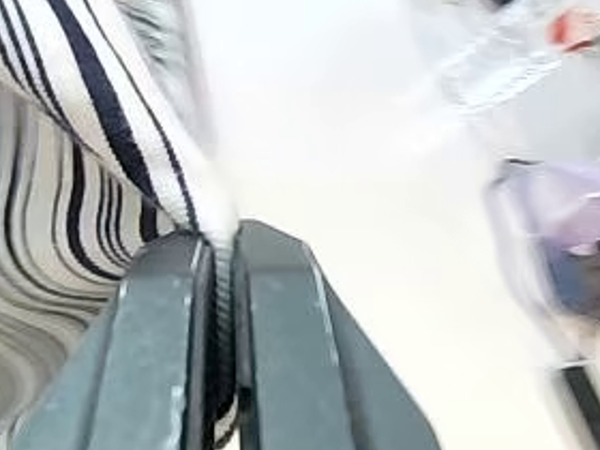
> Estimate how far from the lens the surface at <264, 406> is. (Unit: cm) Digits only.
6.3
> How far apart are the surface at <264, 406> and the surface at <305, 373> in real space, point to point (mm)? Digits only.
6
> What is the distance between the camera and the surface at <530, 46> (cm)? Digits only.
63.9
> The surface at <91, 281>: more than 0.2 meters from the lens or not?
nope
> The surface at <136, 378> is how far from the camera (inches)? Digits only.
2.5
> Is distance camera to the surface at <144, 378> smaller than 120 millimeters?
yep
